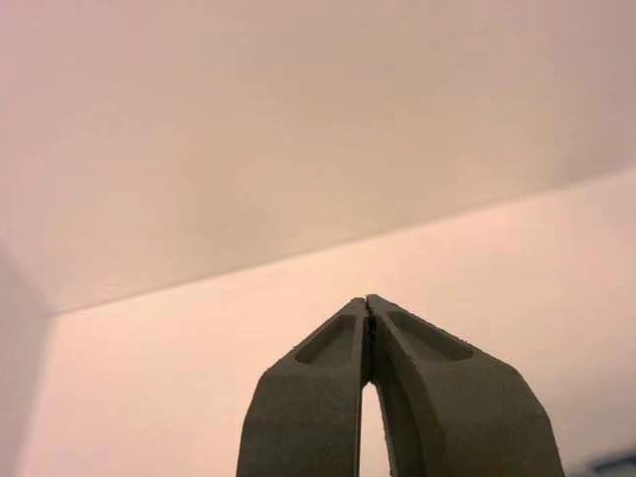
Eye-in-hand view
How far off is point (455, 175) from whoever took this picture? 597 mm
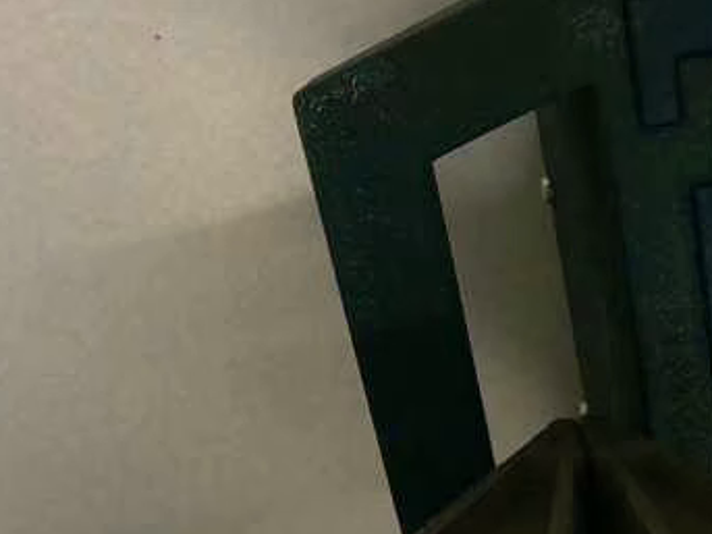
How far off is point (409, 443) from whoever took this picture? 127 mm
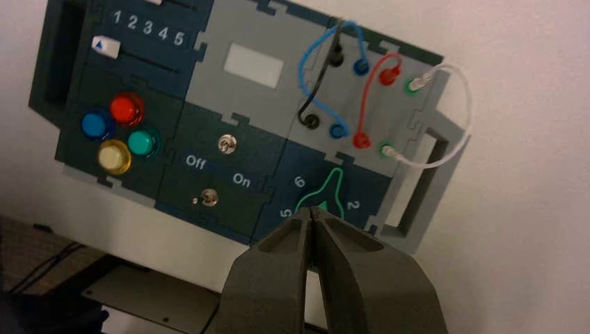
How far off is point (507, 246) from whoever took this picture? 358 mm
